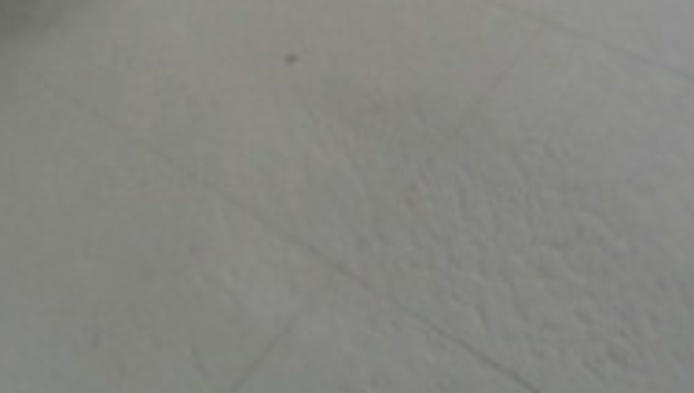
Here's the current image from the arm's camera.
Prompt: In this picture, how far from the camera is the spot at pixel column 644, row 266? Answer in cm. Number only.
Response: 18.0

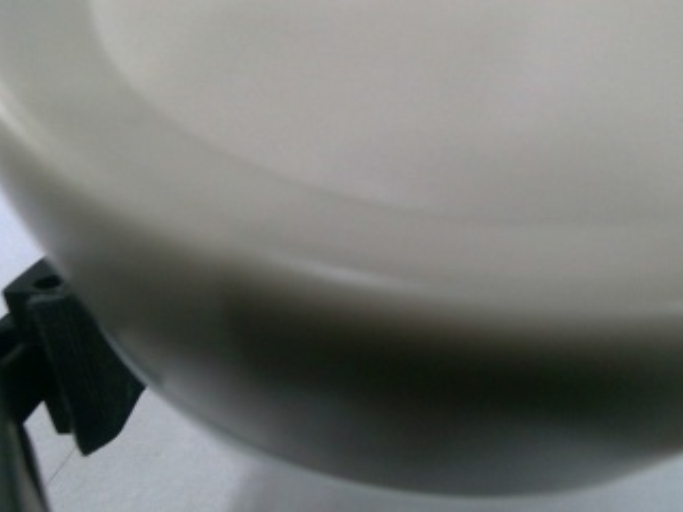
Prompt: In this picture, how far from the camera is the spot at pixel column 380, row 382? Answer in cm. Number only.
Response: 6.5

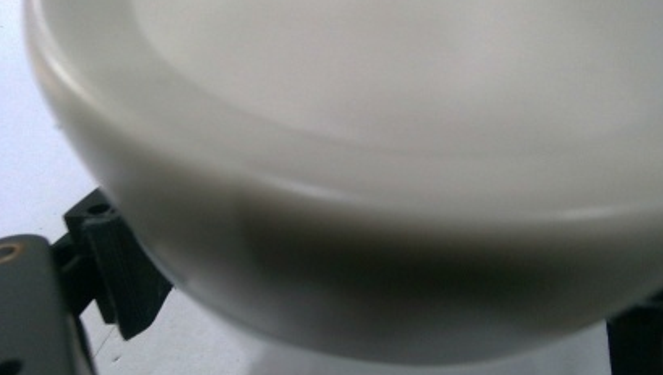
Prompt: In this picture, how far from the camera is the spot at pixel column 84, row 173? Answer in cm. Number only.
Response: 18.6

